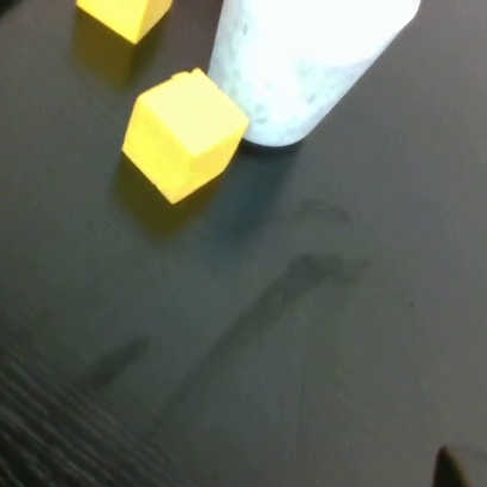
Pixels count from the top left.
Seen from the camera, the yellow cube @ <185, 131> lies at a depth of 31 centimeters.
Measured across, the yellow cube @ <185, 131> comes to 5 centimeters.
